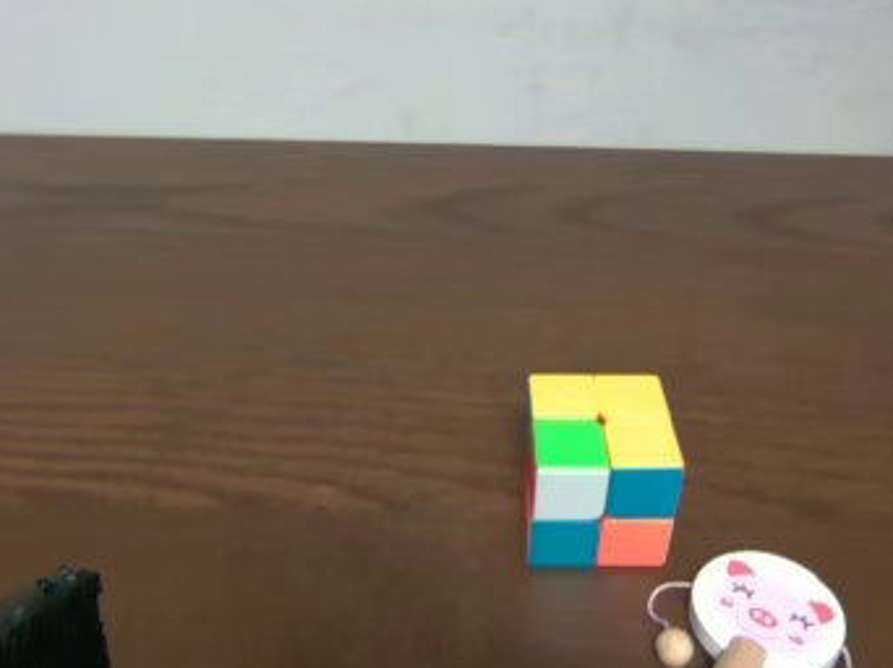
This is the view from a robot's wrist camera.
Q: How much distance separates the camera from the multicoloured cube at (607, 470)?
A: Maybe 279 mm.
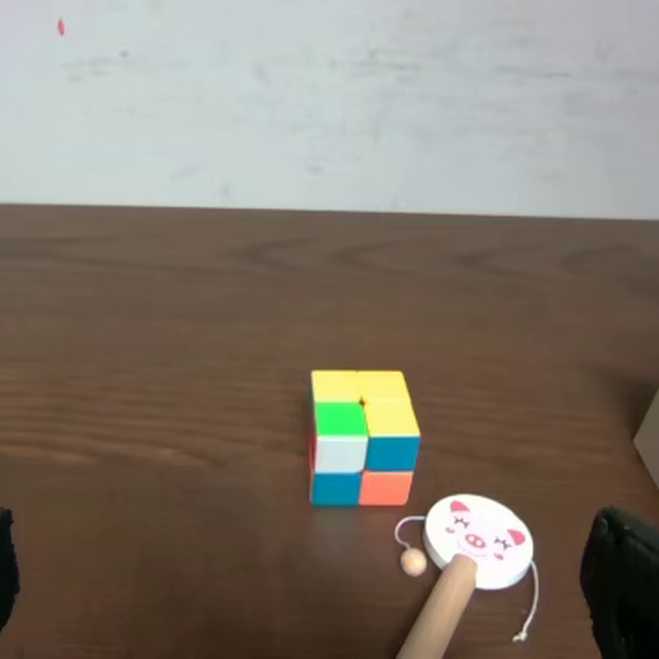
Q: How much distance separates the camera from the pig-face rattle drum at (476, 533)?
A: Maybe 281 mm.
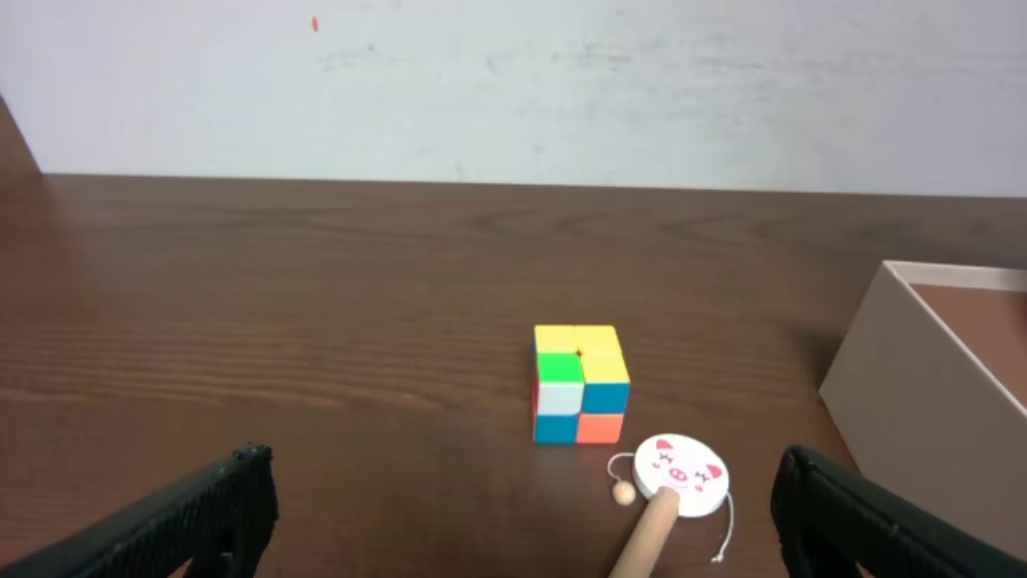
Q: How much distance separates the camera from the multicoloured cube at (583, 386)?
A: Maybe 279 mm.
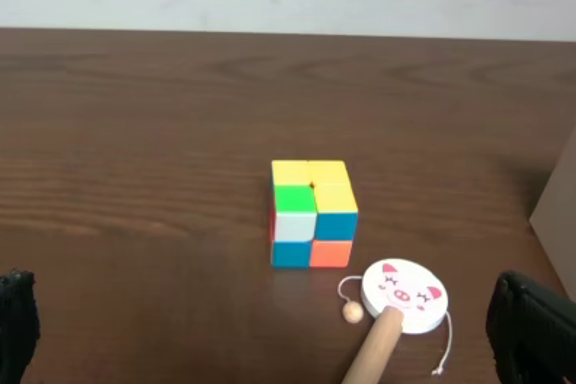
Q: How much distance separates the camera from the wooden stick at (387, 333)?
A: Maybe 256 mm.
